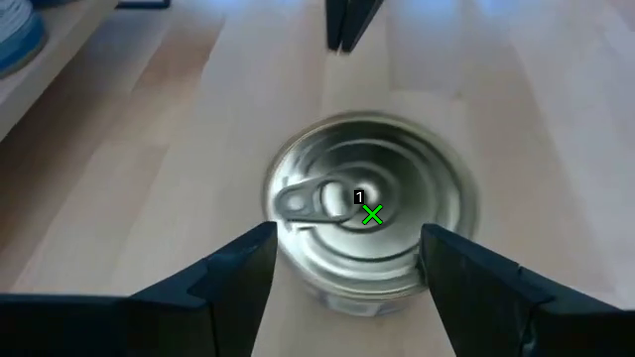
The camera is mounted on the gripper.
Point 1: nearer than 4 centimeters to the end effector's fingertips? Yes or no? Yes.
